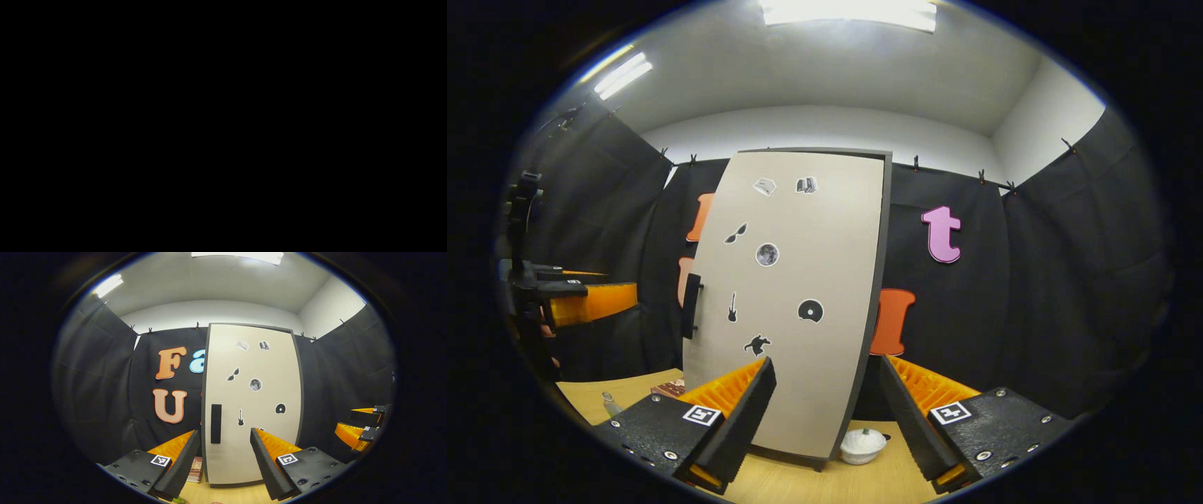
Give the 3D distance separating the disc at (280, 408) and the guitar at (240, 419). No need to be exact.
It's about 0.14m.
Guess how far the disc at (280, 408) is from the lens. No need to be exact.
I'd estimate 0.34m.
what depth is the moon at (255, 384) at
No need to be exact.
0.37m from the camera.
From the camera's point of view, is the guitar at (240, 419) or the spot at pixel (166, 362) farther away?
the spot at pixel (166, 362)
Please give distance of the moon at (255, 384) from the spot at pixel (154, 319). No need to be exact.
~2.06m
